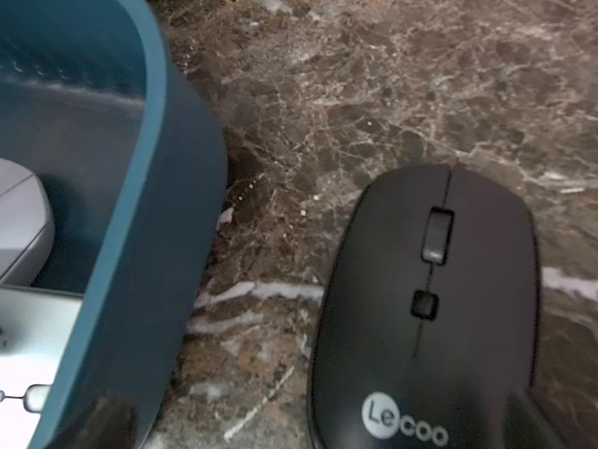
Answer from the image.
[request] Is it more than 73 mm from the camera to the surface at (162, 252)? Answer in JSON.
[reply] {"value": true}
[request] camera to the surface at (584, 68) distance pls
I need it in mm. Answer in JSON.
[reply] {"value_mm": 146}
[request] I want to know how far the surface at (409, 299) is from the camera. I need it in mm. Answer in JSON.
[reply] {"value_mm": 123}
